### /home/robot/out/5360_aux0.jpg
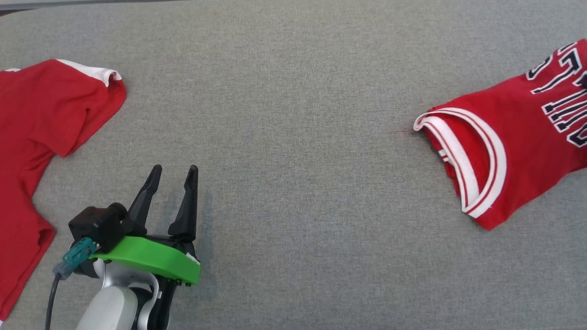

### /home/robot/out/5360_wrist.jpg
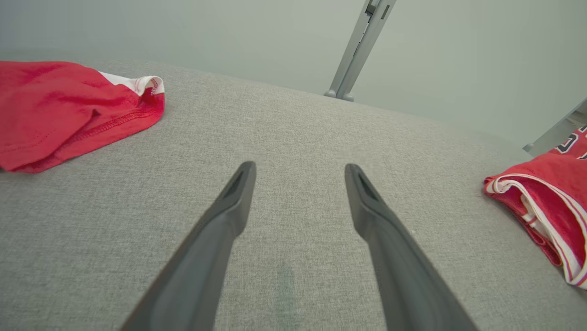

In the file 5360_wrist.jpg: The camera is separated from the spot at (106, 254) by thirteen centimetres.
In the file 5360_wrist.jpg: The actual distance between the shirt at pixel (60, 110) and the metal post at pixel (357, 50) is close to sixty-two centimetres.
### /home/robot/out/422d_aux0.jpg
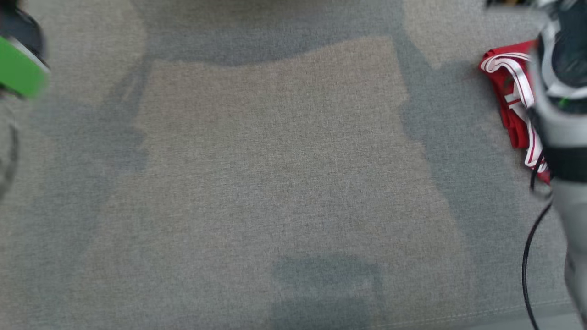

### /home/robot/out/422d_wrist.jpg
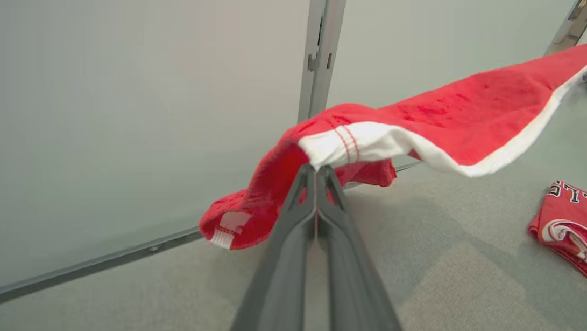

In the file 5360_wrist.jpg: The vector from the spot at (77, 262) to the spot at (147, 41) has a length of fifty-eight centimetres.
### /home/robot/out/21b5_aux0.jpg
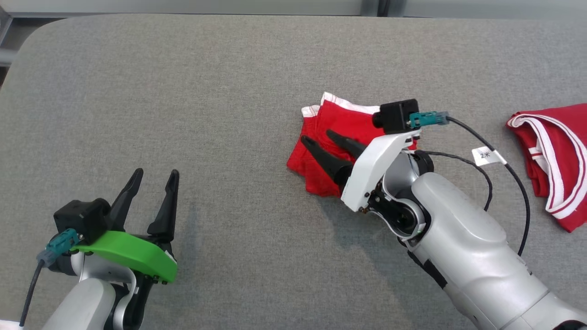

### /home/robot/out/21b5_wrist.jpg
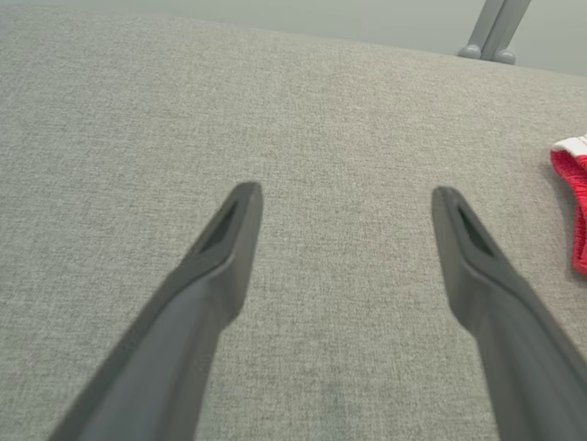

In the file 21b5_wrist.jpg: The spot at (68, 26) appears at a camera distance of thirty-two centimetres.
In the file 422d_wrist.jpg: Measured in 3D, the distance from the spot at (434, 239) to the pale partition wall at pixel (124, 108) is fifty centimetres.
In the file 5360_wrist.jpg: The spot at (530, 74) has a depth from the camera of seventy centimetres.
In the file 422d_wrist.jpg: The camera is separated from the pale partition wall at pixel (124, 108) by forty-two centimetres.
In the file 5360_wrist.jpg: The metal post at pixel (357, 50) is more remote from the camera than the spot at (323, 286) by forty-five centimetres.
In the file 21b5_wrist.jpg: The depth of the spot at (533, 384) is six centimetres.
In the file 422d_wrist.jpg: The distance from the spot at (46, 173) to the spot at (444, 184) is sixty-six centimetres.
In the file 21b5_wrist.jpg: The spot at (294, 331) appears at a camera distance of eighteen centimetres.
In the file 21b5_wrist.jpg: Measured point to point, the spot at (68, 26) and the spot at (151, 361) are thirty-four centimetres apart.
